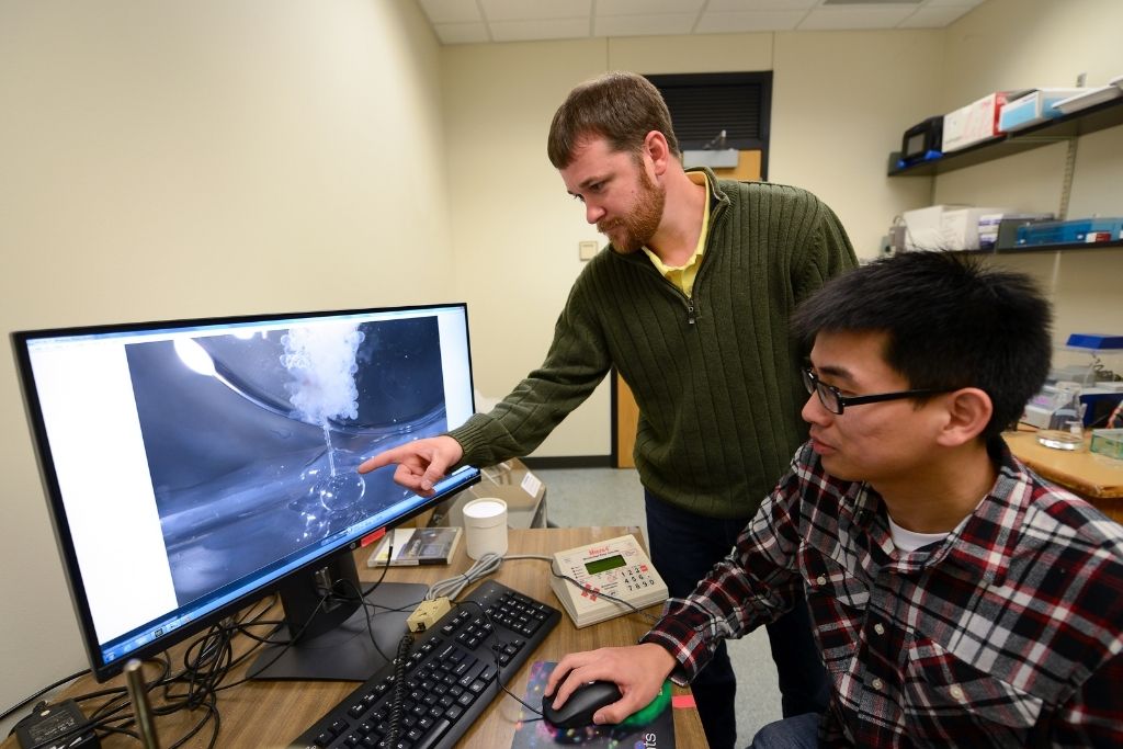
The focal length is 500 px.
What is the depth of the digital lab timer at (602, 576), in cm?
92.2
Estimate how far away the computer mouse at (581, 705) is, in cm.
65.5
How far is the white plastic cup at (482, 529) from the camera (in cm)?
106.0
